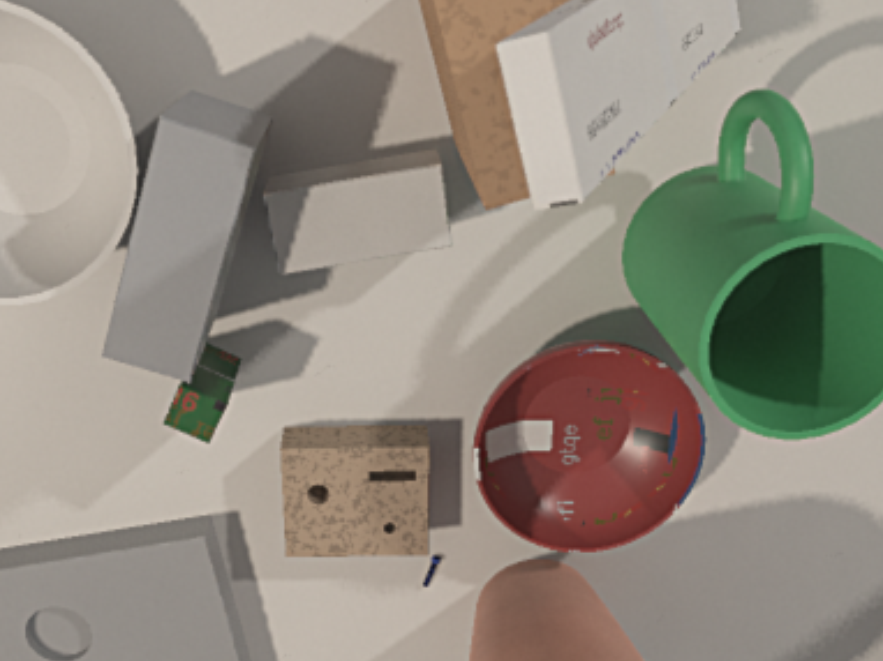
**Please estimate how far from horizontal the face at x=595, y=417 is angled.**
0 deg.

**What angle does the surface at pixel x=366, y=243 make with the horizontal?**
0 deg.

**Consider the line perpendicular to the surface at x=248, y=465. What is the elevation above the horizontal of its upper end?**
90 deg.

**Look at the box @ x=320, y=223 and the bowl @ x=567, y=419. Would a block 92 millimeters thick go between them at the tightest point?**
No.

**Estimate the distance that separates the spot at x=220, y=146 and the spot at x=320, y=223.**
61 millimeters.

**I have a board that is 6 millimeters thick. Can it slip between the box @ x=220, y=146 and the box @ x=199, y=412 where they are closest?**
Yes.

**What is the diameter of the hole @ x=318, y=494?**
10 millimeters.

